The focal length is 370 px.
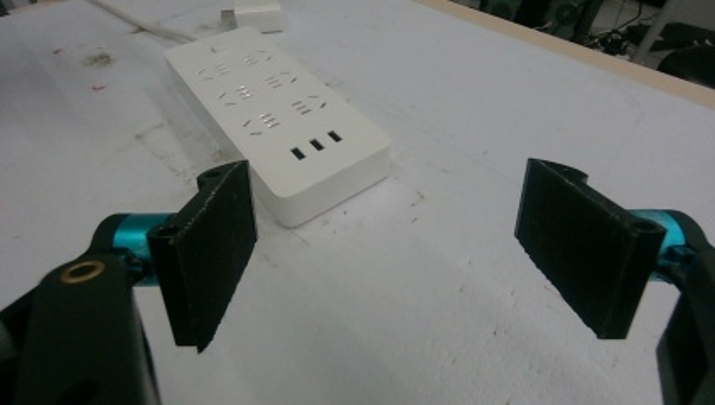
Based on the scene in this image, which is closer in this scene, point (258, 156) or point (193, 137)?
point (258, 156)

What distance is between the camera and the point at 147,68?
354mm

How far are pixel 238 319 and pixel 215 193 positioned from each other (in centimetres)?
12.3

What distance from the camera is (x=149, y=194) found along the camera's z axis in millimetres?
248

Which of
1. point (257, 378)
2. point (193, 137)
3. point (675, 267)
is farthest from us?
point (193, 137)

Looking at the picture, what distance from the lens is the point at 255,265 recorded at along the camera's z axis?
0.697 ft

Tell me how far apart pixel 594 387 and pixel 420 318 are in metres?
0.085

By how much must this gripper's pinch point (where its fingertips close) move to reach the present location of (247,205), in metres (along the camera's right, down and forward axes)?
(-0.043, -0.006, 0.001)

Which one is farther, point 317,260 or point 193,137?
point 193,137

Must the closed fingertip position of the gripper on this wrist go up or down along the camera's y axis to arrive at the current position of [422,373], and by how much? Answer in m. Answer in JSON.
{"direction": "down", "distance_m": 0.075}

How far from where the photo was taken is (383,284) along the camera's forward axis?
205 millimetres

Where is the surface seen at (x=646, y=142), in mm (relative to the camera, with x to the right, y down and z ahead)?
(227, -47, 285)

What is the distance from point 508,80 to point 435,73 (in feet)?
0.222

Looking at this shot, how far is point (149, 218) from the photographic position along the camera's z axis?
0.277ft

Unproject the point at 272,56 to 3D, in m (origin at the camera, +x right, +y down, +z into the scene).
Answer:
(-0.072, -0.124, 0.311)

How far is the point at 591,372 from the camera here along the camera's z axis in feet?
0.575

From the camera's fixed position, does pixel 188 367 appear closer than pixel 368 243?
Yes

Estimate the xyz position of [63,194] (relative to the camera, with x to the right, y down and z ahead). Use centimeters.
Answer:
(-20.0, -0.5, 24.8)

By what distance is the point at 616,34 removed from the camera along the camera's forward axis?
5.544ft

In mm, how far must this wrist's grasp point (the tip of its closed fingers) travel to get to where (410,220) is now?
125

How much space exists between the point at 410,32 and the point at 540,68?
0.142 m

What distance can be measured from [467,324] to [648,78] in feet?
1.117

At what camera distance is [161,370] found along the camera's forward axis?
6.87 inches

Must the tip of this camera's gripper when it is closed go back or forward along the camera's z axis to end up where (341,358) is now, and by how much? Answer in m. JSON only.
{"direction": "forward", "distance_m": 0.066}

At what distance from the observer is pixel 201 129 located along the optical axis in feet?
0.962

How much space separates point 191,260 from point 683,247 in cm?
10.2

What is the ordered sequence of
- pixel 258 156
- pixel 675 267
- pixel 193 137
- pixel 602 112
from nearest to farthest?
1. pixel 675 267
2. pixel 258 156
3. pixel 193 137
4. pixel 602 112
